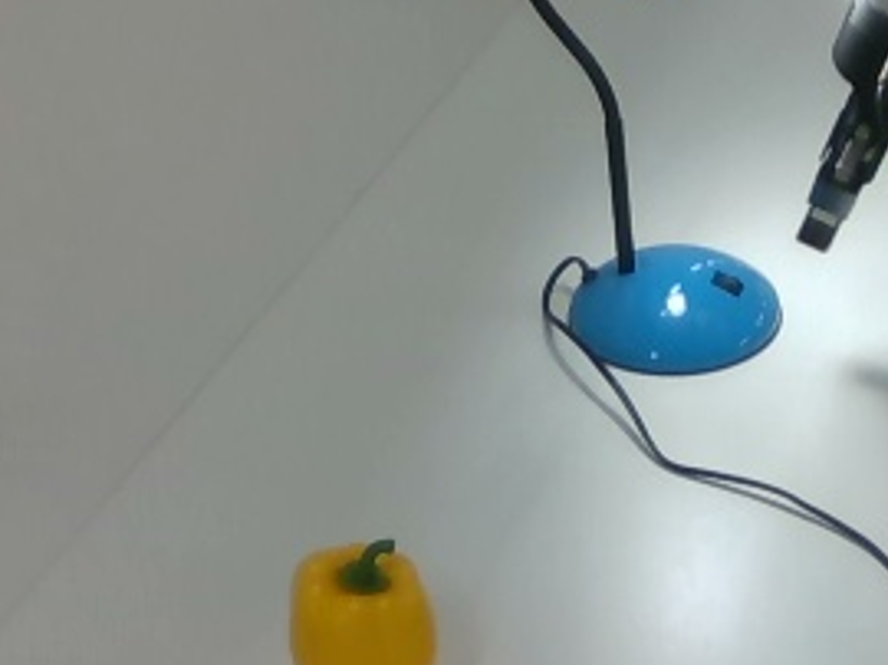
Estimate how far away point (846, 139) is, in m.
1.146
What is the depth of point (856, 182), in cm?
113.8
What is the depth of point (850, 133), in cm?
114.1
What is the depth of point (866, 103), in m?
1.132
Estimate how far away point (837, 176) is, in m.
1.140
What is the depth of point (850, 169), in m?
1.141
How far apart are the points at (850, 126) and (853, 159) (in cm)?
1.9
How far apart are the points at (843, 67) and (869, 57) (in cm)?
2.1
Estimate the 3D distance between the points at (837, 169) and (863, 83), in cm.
5.0
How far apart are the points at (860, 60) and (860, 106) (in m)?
0.027
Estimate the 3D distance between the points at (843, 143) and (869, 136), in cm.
1.7
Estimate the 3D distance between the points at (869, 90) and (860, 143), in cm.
3.2
